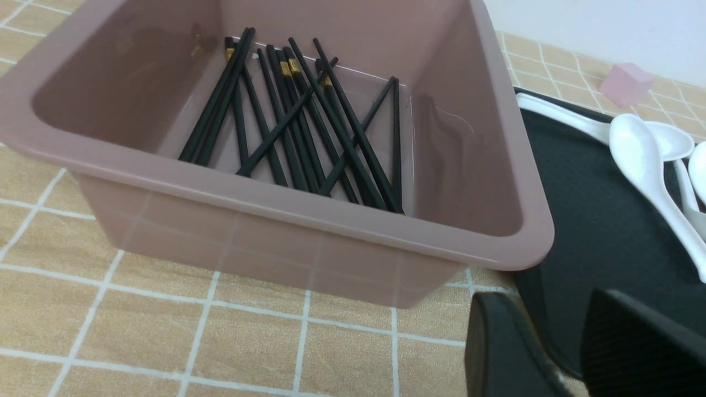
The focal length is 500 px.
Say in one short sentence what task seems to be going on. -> The gripper seems to be sorting chopsticks and white spoons into separate containers.
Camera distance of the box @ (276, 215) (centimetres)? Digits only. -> 18.6
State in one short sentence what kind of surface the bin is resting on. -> The bin rests on a flat tan surface that looks like a tabletop.
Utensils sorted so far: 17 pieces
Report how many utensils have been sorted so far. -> 17 pieces
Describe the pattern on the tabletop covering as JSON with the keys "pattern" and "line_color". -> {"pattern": "grid", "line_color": "white"}
